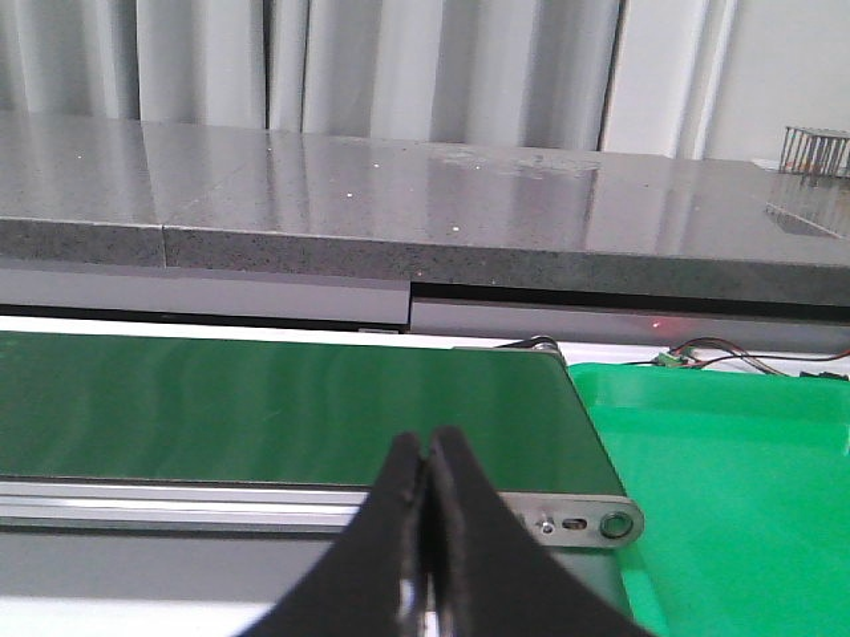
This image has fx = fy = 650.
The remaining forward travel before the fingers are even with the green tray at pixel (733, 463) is 0.30 meters.
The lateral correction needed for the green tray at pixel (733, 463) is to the right.
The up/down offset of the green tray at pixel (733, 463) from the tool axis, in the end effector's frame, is 0.20 meters down.
